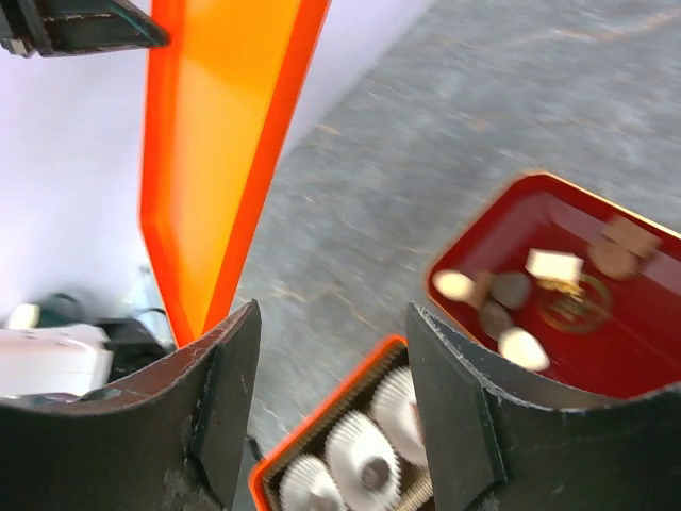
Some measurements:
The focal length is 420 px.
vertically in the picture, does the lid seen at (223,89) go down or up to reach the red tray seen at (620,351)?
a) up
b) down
b
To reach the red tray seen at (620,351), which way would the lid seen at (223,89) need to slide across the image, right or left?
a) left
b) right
b
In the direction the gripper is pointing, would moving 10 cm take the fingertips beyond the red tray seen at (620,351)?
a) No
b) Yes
b
